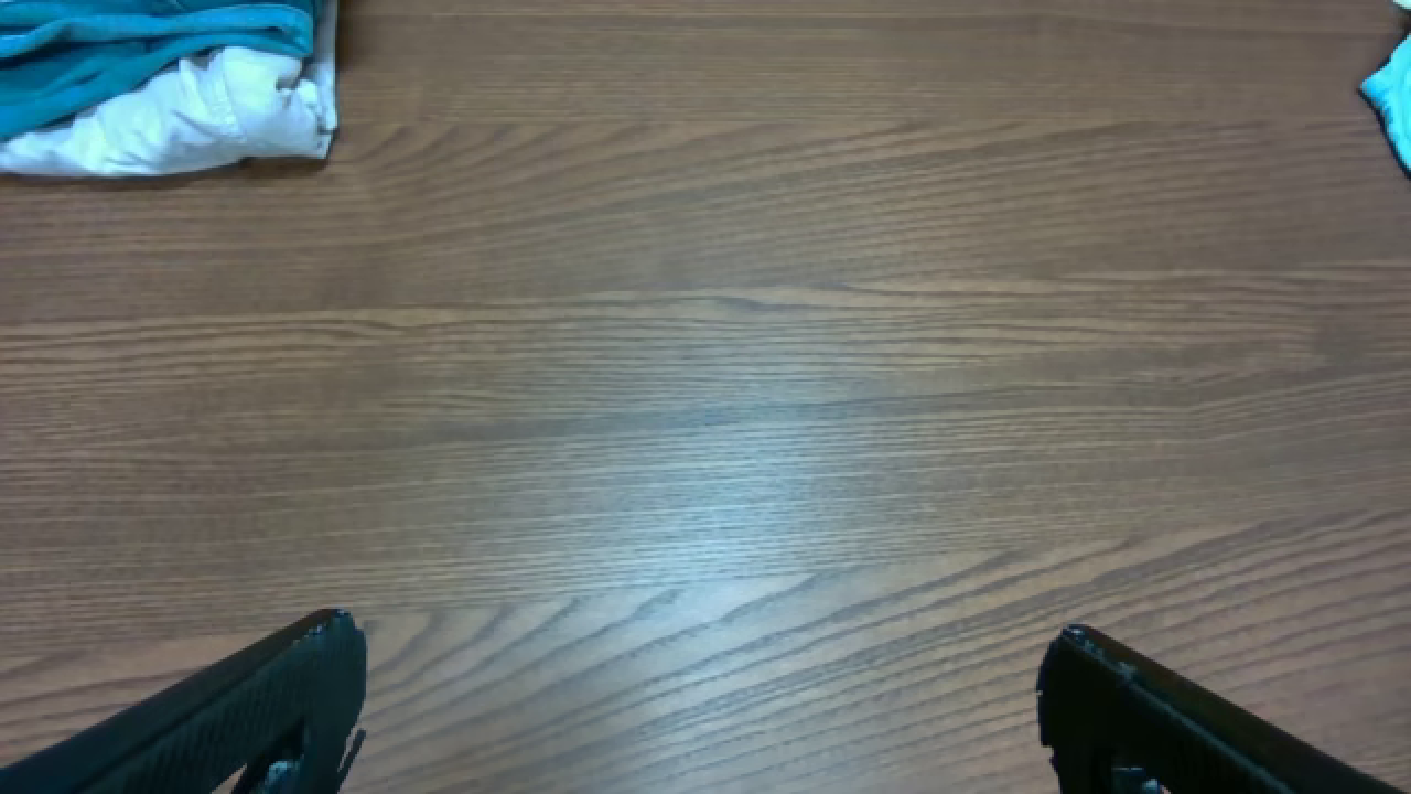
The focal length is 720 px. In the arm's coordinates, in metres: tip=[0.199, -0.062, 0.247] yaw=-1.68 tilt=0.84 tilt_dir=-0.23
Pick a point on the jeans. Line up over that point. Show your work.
Jeans: at (133, 34)
Going straight down, the gripper lands at: (627, 673)
Error right in the picture ≈ -0.263 m
Error up in the picture ≈ 0.293 m
Picture right, in the arm's axes = (cos(yaw), sin(yaw)) = (cos(-1.68), sin(-1.68)) = (-0.109, -0.994)
Picture up, in the arm's axes = (-sin(yaw), cos(yaw)) = (0.994, -0.109)
Move = error right * picture right + error up * picture up = -0.263 * (-0.109, -0.994) + 0.293 * (0.994, -0.109) = (0.320, 0.229) m
New position = tip + move = (0.199, -0.062) + (0.320, 0.229) = (0.519, 0.167) m
Length of the move = sqrt(0.320^2 + 0.229^2) = 0.393 m
Lined up to begin with (within 0.02 m)? 0.393 >= 0.02, so no
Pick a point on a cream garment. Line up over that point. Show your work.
Cream garment: at (188, 111)
Going straight down, the gripper lands at: (627, 673)
Error right in the picture ≈ -0.237 m
Error up in the picture ≈ 0.262 m
Picture right, in the arm's axes = (cos(yaw), sin(yaw)) = (cos(-1.68), sin(-1.68)) = (-0.109, -0.994)
Picture up, in the arm's axes = (-sin(yaw), cos(yaw)) = (0.994, -0.109)
Move = error right * picture right + error up * picture up = -0.237 * (-0.109, -0.994) + 0.262 * (0.994, -0.109) = (0.286, 0.207) m
New position = tip + move = (0.199, -0.062) + (0.286, 0.207) = (0.485, 0.145) m
Length of the move = sqrt(0.286^2 + 0.207^2) = 0.353 m
Lined up to begin with (within 0.02 m)? 0.353 >= 0.02, so no
